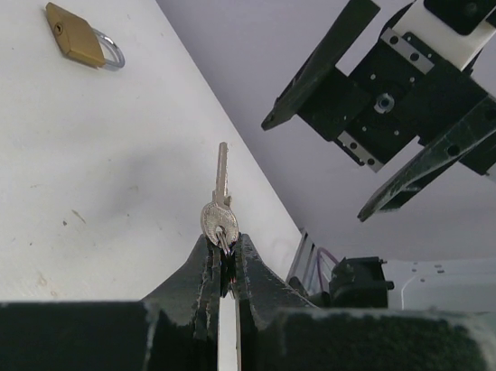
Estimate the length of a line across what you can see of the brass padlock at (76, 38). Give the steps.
True size ≈ 10.1 cm
Edge pixels: (49, 24), (124, 63)
Size in the image = √((124 − 49)² + (63 − 24)²) = 85 px
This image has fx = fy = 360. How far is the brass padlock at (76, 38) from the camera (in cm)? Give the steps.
Depth = focal length × true size ÷ size in the image = 360 × 10.1 ÷ 85 = 42.8 cm
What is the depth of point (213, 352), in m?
0.084
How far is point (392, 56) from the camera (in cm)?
27.1
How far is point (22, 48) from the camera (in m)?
0.336
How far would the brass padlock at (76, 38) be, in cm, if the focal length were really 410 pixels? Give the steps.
Depth = focal length × true size ÷ size in the image = 410 × 10.1 ÷ 85 = 48.7 cm
